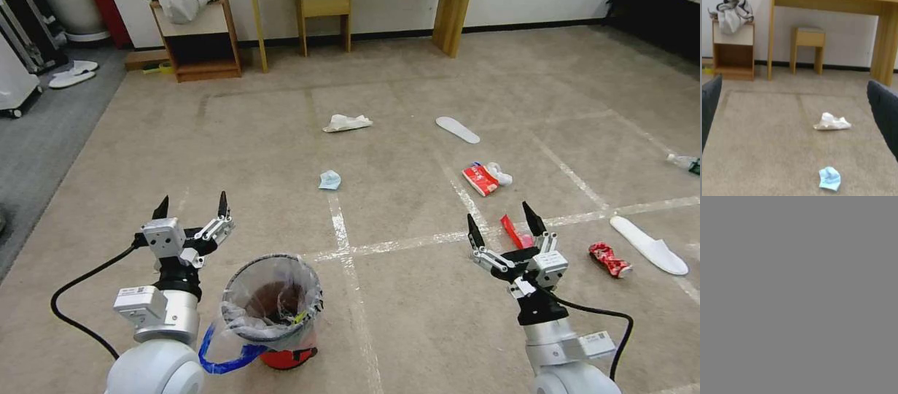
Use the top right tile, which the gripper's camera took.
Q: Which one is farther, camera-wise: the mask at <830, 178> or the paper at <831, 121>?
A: The paper
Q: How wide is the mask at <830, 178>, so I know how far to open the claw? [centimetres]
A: 9.9 cm
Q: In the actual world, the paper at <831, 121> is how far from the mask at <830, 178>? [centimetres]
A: 40.7 cm
